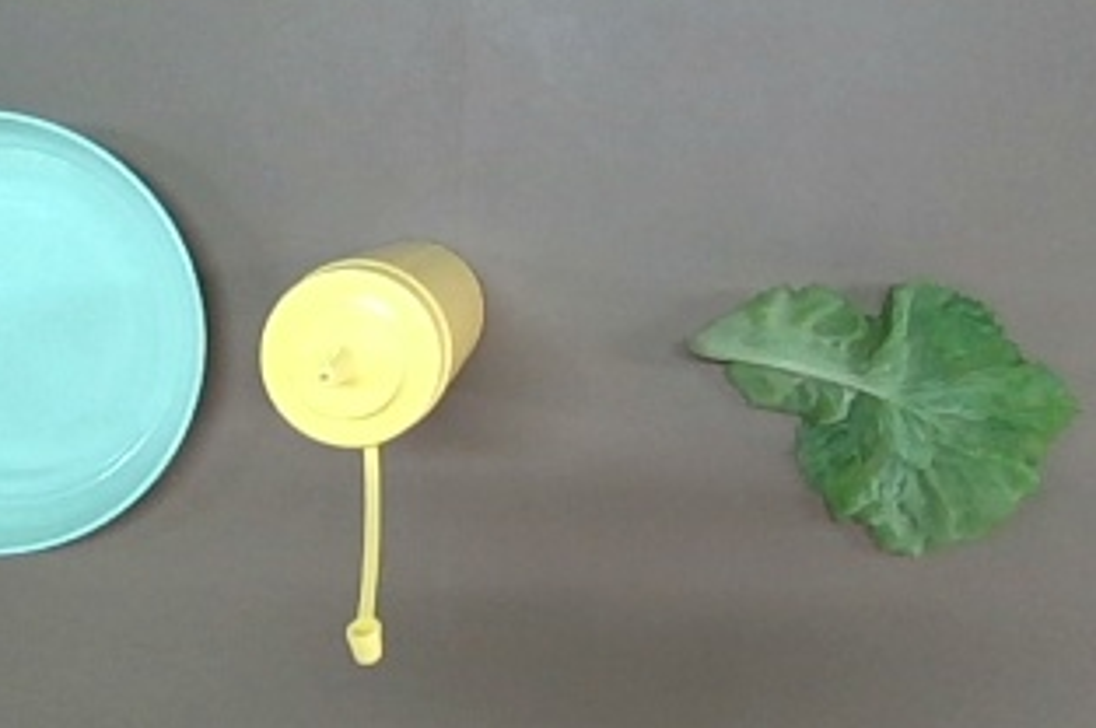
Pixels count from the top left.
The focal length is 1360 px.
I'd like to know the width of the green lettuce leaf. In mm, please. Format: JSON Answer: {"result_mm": 139}
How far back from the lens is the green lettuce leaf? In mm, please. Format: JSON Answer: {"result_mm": 608}
